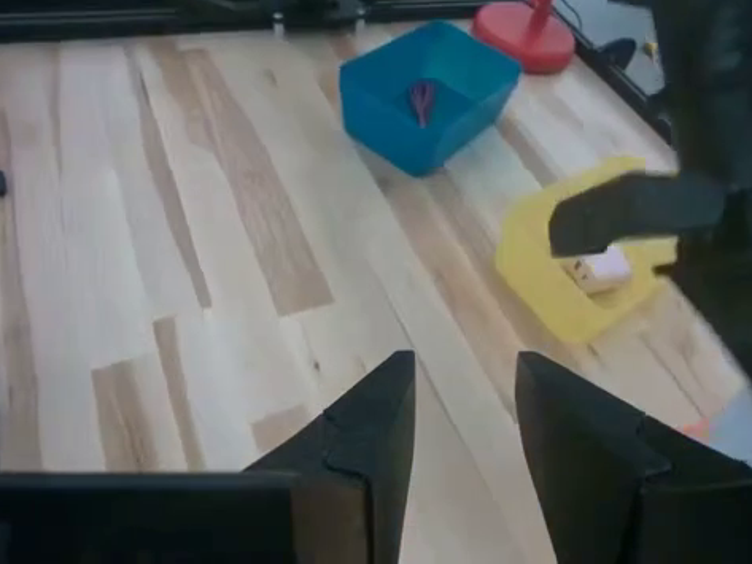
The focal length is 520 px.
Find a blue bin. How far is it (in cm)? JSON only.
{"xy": [436, 54], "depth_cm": 61.2}
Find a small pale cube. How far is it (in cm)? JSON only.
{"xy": [598, 270], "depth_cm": 46.0}
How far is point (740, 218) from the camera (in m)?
0.183
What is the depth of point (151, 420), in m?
0.334
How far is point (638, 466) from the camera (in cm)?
6.0
